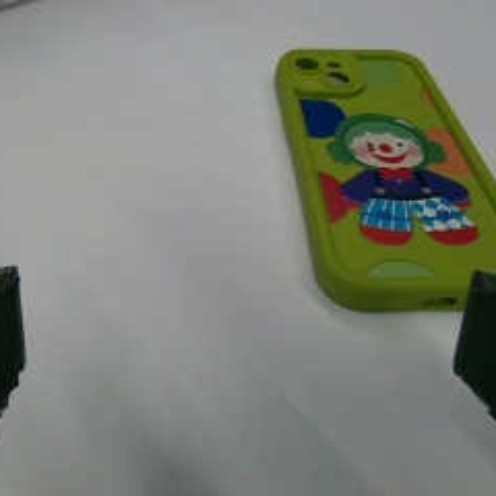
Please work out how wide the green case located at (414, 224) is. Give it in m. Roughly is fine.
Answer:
0.08 metres
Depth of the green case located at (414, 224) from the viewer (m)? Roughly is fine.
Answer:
0.16 metres
